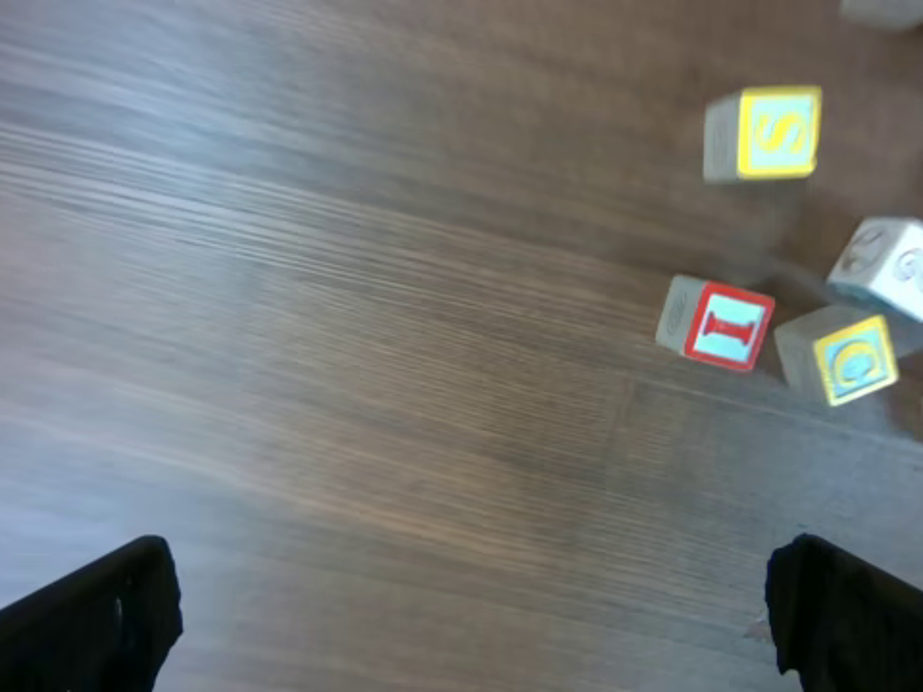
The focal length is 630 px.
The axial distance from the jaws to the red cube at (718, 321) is 14.8 cm.
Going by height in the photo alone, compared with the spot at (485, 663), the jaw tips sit higher.
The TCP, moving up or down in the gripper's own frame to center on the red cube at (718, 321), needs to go 2.4 cm down.
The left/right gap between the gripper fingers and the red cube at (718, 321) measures 8.9 cm to the right.
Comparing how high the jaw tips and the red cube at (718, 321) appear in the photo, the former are lower.
